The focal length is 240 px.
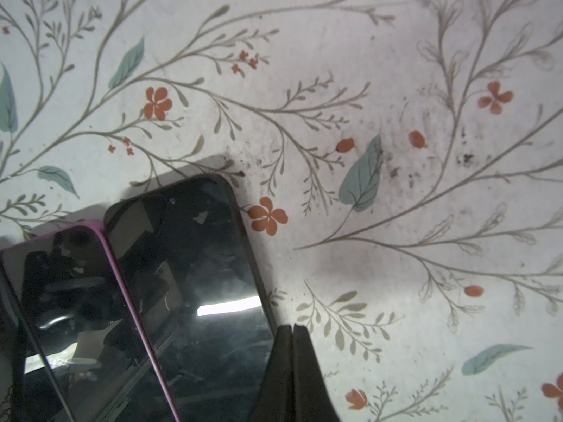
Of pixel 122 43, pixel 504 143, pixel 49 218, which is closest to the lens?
pixel 504 143

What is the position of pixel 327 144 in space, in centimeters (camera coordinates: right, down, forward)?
(2.1, -2.9, 10.7)

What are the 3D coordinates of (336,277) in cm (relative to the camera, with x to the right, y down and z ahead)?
(2.8, 3.1, 11.8)

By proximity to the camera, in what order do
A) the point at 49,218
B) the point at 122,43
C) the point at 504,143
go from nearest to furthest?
the point at 504,143
the point at 122,43
the point at 49,218

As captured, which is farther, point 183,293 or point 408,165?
point 183,293

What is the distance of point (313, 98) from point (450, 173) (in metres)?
0.068

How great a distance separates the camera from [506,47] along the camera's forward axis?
88 millimetres

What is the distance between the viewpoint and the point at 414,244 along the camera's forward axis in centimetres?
10.8

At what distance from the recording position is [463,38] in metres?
0.090

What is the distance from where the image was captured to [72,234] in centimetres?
12.9

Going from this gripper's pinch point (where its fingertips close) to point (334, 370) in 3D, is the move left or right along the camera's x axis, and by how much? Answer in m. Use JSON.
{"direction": "right", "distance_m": 0.024}

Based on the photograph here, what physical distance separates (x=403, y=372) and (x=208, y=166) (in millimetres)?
139

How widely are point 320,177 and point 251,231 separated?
0.044 meters

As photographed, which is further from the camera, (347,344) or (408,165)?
(347,344)

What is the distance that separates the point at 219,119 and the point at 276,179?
0.039m

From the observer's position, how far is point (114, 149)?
0.128 meters

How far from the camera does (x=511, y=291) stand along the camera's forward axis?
103mm

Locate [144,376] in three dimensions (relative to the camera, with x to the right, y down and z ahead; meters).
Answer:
(-0.077, 0.087, 0.139)

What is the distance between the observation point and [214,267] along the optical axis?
4.62 inches

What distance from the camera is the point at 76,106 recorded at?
0.419 feet

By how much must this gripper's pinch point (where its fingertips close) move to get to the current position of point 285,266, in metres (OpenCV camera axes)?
(-0.002, -0.022, 0.026)

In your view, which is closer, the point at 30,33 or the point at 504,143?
the point at 504,143

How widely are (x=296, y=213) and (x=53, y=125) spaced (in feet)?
0.454

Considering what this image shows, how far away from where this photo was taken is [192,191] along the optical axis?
11.2 cm

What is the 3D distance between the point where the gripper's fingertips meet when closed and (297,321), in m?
0.032

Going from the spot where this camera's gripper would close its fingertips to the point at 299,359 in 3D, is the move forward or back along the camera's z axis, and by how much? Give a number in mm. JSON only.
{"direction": "back", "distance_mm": 21}

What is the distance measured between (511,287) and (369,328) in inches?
2.61
